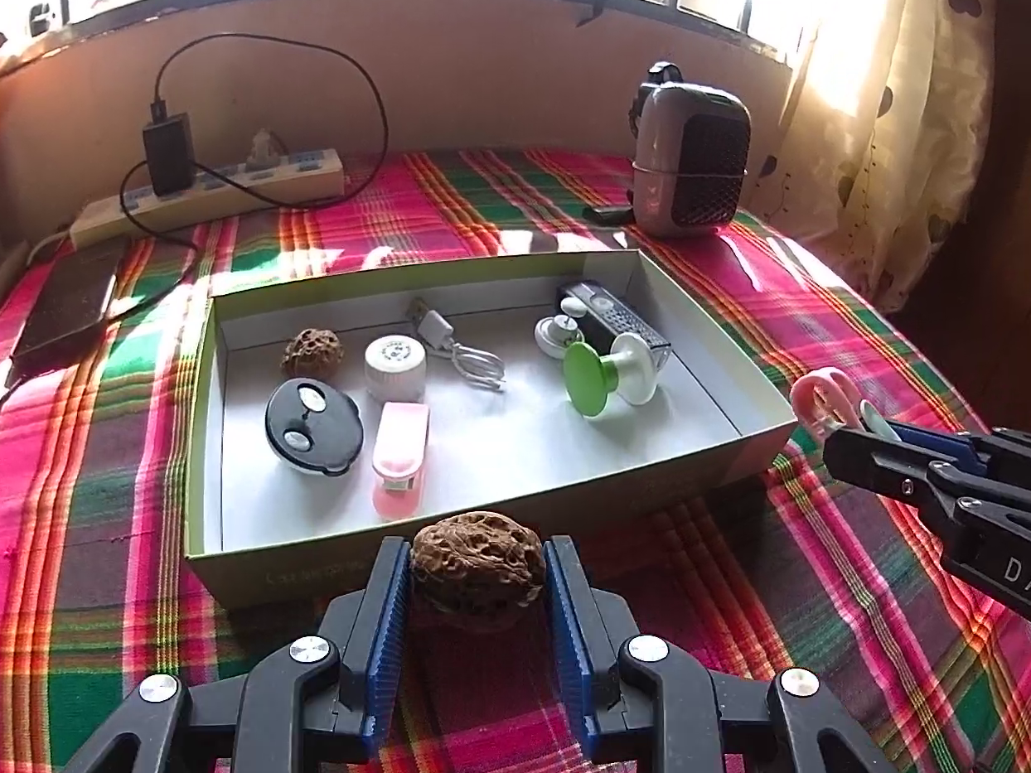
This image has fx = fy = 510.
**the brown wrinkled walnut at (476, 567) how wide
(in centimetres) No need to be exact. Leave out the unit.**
3

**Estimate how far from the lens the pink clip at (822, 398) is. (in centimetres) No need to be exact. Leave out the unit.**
15

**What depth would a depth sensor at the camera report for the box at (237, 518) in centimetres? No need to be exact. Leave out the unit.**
18

